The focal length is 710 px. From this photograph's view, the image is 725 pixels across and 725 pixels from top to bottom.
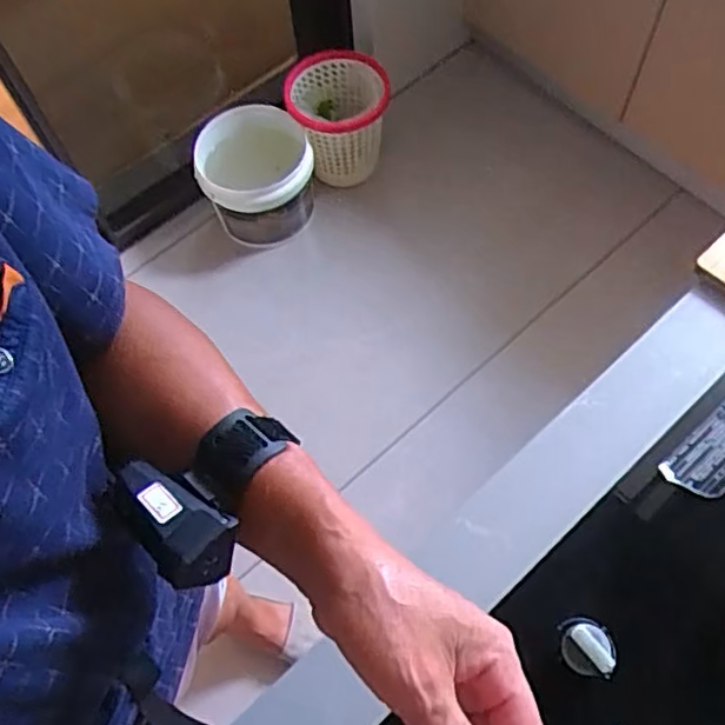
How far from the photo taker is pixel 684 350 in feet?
2.381

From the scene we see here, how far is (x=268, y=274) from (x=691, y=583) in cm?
139.2

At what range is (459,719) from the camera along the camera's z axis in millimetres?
314

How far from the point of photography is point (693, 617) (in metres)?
0.617

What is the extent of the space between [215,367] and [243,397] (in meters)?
0.025

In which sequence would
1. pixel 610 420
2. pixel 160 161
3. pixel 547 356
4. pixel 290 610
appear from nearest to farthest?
pixel 610 420, pixel 290 610, pixel 547 356, pixel 160 161

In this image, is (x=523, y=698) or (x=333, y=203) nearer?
(x=523, y=698)

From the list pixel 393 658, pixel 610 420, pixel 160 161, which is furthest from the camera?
pixel 160 161

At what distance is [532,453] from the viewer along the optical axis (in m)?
0.685

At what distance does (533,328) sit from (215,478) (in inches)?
52.35

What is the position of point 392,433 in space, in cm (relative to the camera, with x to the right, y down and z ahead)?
(6.7, 15.9, 158.2)

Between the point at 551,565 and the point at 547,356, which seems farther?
the point at 547,356

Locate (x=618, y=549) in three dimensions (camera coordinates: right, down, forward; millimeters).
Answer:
(236, 172, 654)

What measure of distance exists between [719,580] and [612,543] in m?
0.092

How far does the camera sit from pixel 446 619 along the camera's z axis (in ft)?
1.066

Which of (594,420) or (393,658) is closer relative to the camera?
(393,658)

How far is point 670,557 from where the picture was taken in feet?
2.106

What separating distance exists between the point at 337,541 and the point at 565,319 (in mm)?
1355

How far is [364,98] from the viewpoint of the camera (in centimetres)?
172.3

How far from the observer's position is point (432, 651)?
0.315m

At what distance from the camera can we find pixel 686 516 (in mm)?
653

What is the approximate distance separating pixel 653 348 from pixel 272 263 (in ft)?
4.136

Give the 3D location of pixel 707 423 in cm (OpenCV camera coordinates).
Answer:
(33.1, 5.8, 67.8)
